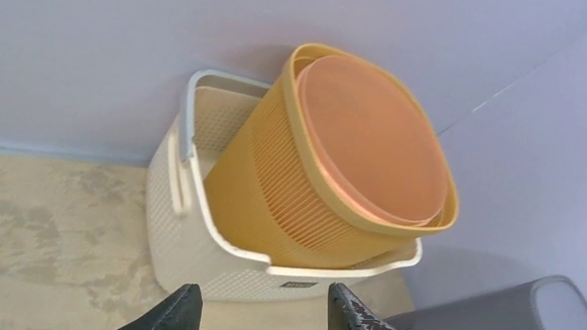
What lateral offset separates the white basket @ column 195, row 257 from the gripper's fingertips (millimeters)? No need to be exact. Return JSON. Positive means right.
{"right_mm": -102}
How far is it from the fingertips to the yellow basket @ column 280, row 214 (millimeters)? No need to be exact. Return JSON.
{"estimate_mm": 340}
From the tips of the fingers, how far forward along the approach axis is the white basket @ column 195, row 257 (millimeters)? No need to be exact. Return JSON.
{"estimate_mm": 225}
